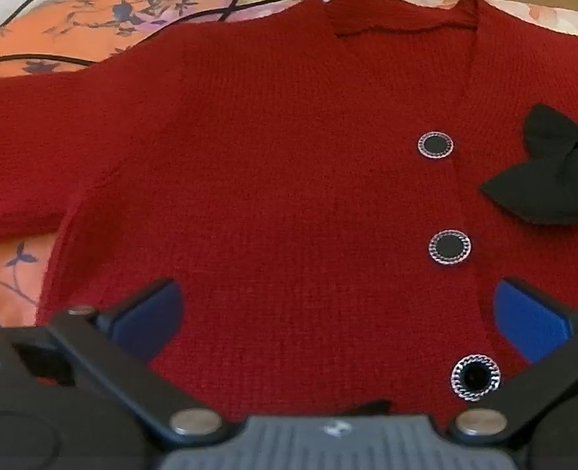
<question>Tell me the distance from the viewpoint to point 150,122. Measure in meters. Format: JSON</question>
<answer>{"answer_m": 0.296}</answer>
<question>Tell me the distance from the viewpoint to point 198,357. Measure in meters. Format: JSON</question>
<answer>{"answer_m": 0.212}</answer>
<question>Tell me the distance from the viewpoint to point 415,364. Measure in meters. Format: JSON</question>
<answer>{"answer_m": 0.205}</answer>
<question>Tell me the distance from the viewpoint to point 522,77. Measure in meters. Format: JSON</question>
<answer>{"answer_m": 0.312}</answer>
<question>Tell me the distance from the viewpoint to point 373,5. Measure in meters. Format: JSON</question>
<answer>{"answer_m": 0.354}</answer>
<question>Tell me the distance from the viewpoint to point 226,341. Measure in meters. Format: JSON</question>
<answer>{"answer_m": 0.216}</answer>
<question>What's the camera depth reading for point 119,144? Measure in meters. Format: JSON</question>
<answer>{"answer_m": 0.285}</answer>
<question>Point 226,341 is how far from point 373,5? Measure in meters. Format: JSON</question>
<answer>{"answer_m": 0.284}</answer>
